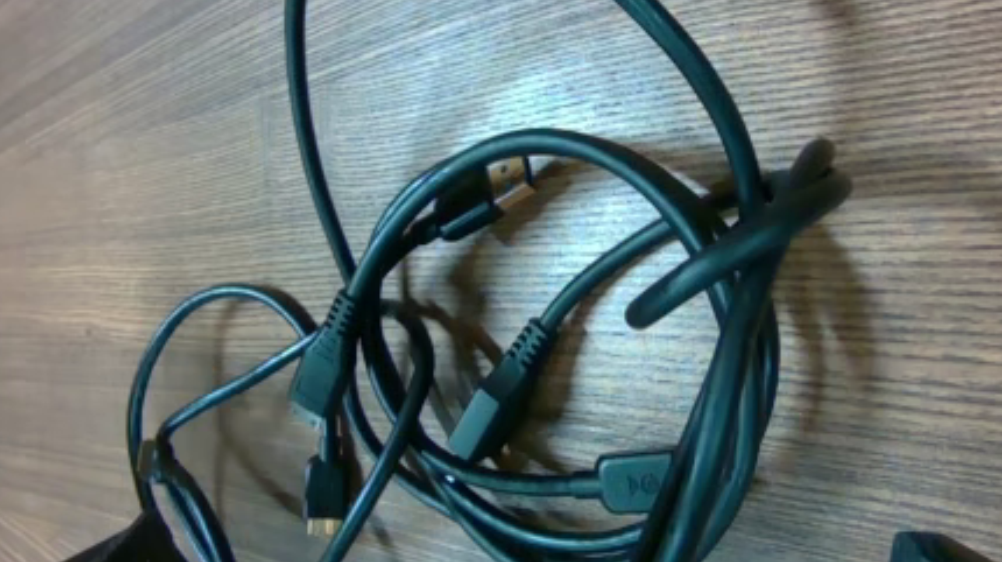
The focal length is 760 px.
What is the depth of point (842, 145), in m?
0.166
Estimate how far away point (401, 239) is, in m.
0.210
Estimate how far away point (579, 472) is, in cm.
19.7
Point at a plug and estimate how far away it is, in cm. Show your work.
Location: (488, 423)
Edge pixels: (463, 459), (549, 331)
Size in pixels = √((549 - 463)² + (459 - 331)²) = 154 px
True size ≈ 4.5 cm
Depth = focal length × true size / size in pixels = 760 × 4.5 / 154 = 22.2 cm
